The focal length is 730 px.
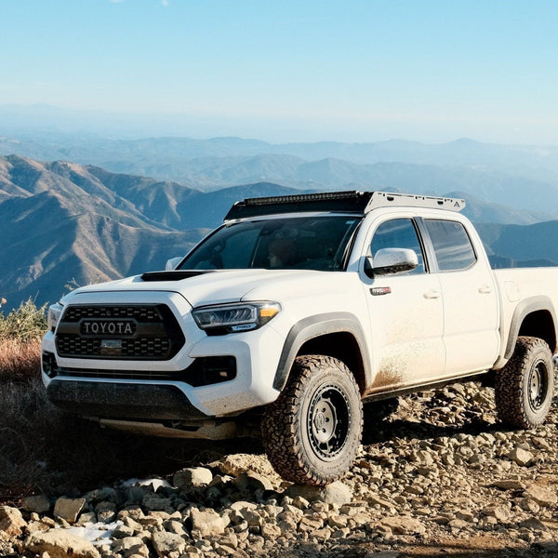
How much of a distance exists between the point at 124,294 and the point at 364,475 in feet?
7.42

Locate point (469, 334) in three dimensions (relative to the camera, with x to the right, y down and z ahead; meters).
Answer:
(1.58, 0.46, 6.11)

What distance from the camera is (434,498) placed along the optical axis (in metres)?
5.05

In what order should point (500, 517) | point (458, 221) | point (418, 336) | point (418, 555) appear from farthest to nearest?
point (458, 221) → point (418, 336) → point (500, 517) → point (418, 555)

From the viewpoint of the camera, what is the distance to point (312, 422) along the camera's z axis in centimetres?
456

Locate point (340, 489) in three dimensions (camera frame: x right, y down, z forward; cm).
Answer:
(40, 137, 475)

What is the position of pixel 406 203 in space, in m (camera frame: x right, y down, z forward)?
(1.07, -0.63, 6.13)

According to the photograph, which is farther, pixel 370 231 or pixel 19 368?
pixel 19 368

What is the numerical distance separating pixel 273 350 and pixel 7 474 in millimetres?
1960

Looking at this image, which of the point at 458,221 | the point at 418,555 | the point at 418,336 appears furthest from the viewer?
the point at 458,221

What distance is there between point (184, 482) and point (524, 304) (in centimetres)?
366

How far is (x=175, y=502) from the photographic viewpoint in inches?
180

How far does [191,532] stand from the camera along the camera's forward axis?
4129 millimetres

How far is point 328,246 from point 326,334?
89cm

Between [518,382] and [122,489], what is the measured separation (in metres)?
3.76

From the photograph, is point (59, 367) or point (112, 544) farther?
point (59, 367)

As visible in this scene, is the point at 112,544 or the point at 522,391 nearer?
the point at 112,544

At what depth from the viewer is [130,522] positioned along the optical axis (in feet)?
13.7

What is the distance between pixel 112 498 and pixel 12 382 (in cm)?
286

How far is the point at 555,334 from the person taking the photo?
24.2ft

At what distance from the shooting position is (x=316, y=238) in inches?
221

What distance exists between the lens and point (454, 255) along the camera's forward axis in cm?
633

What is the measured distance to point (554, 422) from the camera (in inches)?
297
